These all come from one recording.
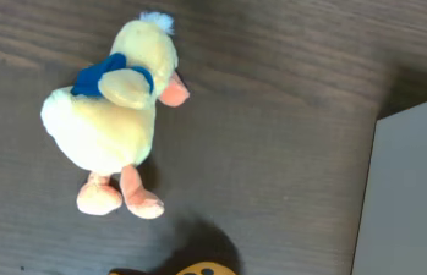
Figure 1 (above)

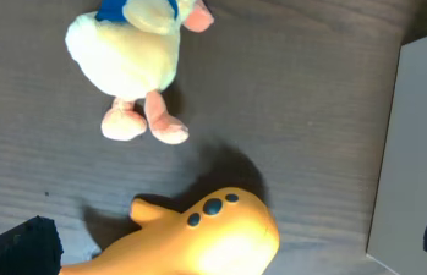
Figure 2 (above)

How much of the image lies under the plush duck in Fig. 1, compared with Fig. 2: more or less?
Less.

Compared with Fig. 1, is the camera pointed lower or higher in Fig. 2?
Lower.

